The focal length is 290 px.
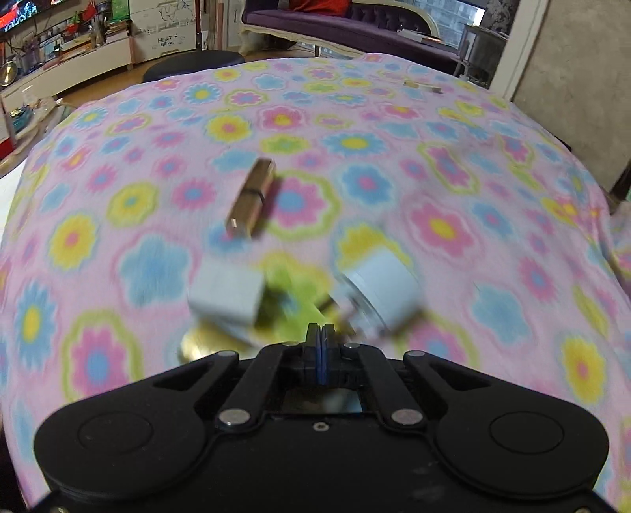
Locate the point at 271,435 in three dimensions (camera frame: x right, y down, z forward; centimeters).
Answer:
(-1.0, 3.5, 5.1)

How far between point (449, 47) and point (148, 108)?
1.34 meters

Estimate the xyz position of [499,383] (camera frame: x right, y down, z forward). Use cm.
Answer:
(4.6, 3.2, 6.3)

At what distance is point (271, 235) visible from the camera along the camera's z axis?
0.664 feet

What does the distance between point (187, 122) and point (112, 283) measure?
0.751 feet

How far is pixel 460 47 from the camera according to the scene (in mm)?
819

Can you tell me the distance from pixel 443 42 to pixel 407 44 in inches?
12.46

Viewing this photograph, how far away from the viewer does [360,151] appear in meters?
0.27

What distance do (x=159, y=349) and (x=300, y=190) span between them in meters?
0.16

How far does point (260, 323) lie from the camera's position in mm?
162

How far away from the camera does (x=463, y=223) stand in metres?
0.23

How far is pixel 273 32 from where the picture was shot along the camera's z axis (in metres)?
1.40

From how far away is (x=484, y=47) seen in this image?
750 millimetres

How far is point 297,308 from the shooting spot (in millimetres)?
171

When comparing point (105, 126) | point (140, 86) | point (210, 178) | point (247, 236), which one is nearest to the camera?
point (247, 236)

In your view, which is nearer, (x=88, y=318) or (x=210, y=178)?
(x=88, y=318)

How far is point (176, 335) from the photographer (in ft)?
0.50

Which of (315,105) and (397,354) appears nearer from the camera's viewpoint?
(397,354)

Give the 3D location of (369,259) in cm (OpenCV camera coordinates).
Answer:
(2.6, -0.1, 16.4)

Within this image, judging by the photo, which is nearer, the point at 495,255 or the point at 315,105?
the point at 495,255

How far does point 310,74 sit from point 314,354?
0.54 m

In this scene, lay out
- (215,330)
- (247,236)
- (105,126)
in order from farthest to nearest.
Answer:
1. (105,126)
2. (247,236)
3. (215,330)

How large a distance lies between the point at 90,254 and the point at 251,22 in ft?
6.89
